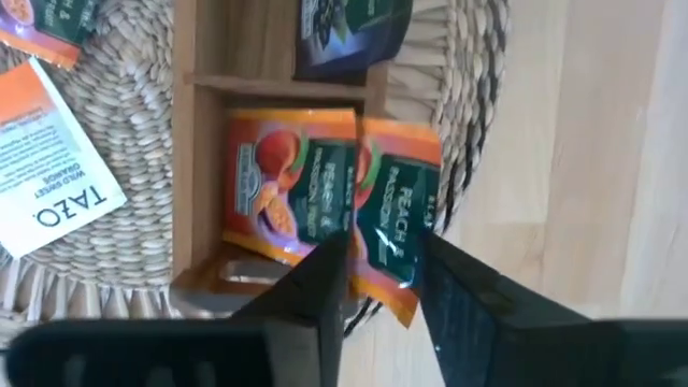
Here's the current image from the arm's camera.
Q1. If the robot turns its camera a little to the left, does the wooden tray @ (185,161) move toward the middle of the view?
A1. yes

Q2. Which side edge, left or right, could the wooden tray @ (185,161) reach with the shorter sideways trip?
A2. left

